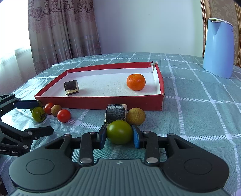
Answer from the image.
true distance the tan round fruit at (135, 116) to the orange at (135, 82) (centimetres) = 11
the orange at (135, 82) grasp width (centimetres) = 4
the dark-skinned cut chunk at (71, 87) distance from the green tomato at (119, 132) (centimetres) = 20
